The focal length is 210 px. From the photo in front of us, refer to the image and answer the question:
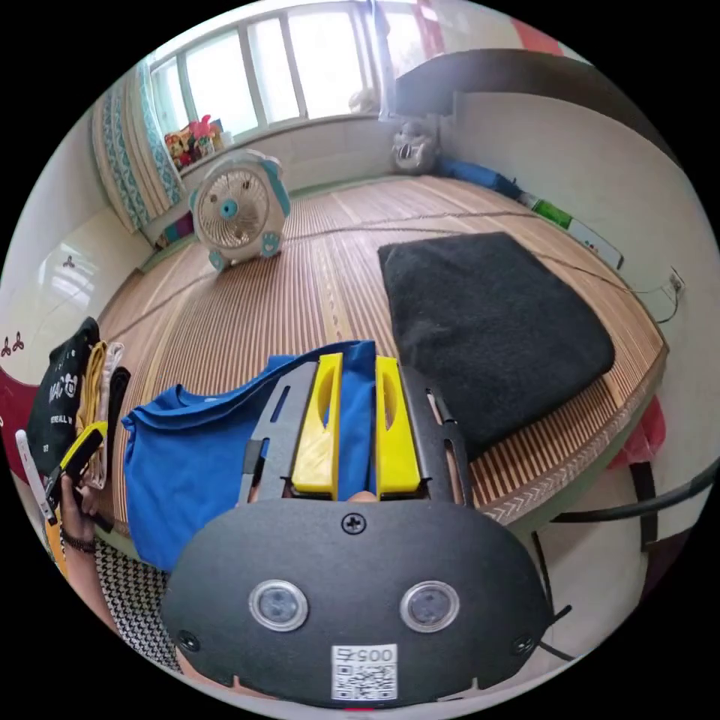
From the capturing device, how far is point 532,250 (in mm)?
402

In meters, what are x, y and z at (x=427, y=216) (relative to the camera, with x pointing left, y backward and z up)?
(-0.202, -0.546, 0.472)

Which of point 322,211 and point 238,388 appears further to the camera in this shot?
point 322,211

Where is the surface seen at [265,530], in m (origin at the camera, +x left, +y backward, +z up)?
(0.025, -0.040, -0.041)

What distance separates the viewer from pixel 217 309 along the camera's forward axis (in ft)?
1.36

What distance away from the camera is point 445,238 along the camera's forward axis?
13.50 inches

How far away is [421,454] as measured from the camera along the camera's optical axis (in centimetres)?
6.8

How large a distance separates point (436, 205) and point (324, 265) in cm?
51.6

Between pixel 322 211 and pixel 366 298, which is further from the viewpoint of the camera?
pixel 322 211

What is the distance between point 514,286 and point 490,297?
63 millimetres

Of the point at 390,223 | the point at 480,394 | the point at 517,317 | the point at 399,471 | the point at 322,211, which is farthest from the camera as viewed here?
the point at 322,211

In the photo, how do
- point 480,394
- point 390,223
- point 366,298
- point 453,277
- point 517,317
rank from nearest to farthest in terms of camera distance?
point 480,394, point 517,317, point 453,277, point 366,298, point 390,223

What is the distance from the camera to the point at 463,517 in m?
0.04

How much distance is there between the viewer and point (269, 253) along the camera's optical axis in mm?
487

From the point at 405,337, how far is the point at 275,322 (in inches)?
9.45

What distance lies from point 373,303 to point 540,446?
32.7 centimetres

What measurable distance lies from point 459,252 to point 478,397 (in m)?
0.27

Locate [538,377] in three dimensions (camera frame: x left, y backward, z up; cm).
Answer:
(-20.6, -19.7, -1.2)

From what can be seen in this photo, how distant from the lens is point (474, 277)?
29.3 cm

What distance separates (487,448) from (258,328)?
0.40m

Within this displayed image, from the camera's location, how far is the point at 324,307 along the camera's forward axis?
0.36 metres

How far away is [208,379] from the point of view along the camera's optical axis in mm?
312

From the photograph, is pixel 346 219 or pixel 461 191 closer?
pixel 346 219
